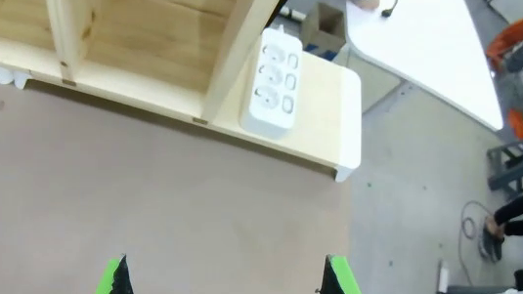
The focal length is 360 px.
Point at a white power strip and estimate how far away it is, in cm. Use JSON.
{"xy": [276, 86], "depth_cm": 50.1}
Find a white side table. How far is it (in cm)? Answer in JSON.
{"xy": [426, 31], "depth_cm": 86.8}
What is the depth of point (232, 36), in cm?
35.9
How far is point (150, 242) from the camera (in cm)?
47.0
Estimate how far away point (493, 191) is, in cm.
204.9
